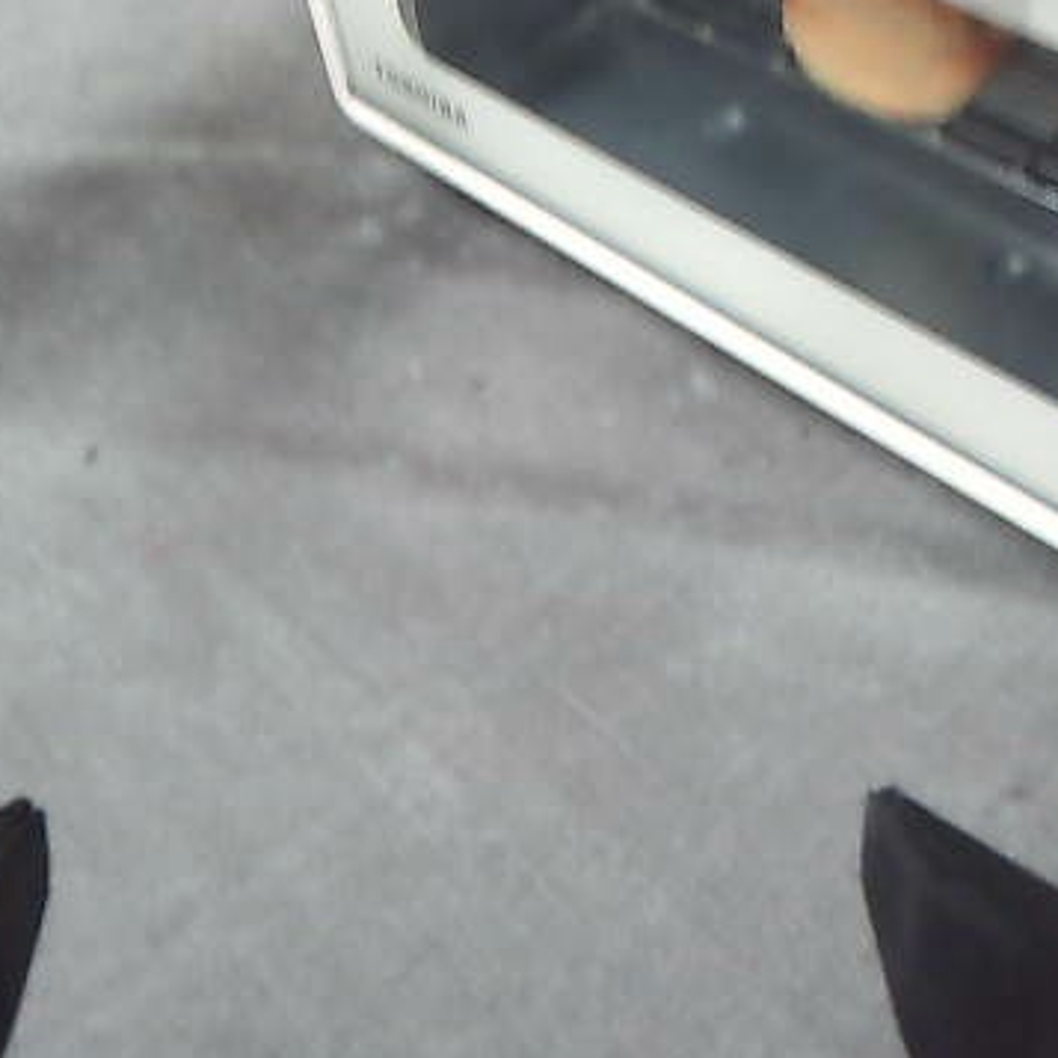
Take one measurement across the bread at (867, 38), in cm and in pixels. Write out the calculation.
Physical size ≈ 4.6 cm
Edge pixels: (786, 0), (976, 91)
Apparent size = √((976 − 786)² + (91 − 0)²) = 211 px
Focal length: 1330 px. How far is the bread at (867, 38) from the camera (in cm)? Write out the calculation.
Depth = focal length × physical size ÷ apparent size = 1330 × 4.6 ÷ 211 = 29.0 cm
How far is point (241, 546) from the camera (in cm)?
39.3
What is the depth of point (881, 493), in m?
0.37
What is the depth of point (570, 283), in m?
0.43
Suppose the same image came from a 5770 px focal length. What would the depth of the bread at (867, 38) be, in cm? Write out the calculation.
Depth = focal length × physical size ÷ apparent size = 5770 × 4.6 ÷ 211 = 125.8 cm
